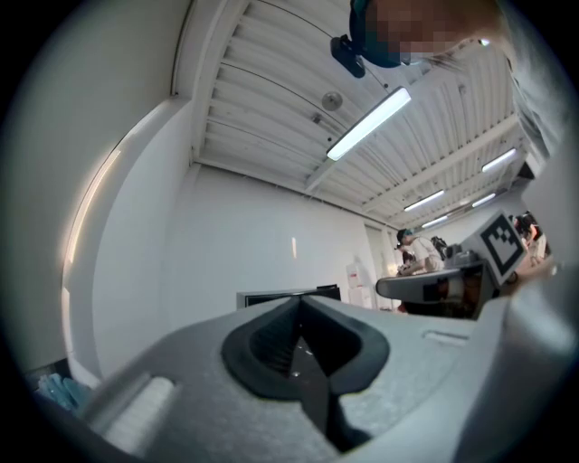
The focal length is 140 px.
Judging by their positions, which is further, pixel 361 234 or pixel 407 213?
pixel 407 213

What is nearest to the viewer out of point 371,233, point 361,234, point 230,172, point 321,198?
point 230,172

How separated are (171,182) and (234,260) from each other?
1.170 metres

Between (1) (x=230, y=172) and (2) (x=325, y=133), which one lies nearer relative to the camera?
(2) (x=325, y=133)

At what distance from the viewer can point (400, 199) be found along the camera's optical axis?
3.316 m

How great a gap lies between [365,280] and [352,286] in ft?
2.359

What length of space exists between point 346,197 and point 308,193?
45.48 inches

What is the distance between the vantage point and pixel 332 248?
102.83 inches

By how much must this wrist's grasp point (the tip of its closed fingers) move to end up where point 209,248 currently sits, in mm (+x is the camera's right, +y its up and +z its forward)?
(-1051, -175, 1397)

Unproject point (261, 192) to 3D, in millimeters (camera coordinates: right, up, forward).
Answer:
(-544, 624, 2193)

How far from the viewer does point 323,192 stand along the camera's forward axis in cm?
287.4

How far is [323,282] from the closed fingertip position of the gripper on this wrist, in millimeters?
2319

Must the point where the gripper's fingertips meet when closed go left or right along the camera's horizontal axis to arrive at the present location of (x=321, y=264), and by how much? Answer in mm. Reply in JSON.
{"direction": "right", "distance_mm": 465}

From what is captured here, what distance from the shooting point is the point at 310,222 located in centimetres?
253.0

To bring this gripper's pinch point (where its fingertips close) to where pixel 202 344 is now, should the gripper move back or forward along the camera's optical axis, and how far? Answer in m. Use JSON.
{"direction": "back", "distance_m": 0.051}

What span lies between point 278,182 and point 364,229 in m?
2.671

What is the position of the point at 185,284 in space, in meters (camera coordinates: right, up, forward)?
(-1.213, -0.614, 1.229)

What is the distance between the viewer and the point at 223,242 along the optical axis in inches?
63.68

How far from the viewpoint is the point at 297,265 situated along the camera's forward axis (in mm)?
2070

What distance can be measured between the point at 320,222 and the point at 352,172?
116.7cm

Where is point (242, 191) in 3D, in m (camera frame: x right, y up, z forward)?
(-0.805, 0.599, 2.011)

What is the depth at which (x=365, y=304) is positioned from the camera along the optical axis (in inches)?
82.79

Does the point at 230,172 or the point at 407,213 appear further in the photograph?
the point at 407,213

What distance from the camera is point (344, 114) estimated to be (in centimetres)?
138.1

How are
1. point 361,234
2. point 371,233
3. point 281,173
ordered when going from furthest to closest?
point 371,233
point 361,234
point 281,173

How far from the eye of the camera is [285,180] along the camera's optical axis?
2.356 m

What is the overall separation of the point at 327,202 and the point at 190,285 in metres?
2.898
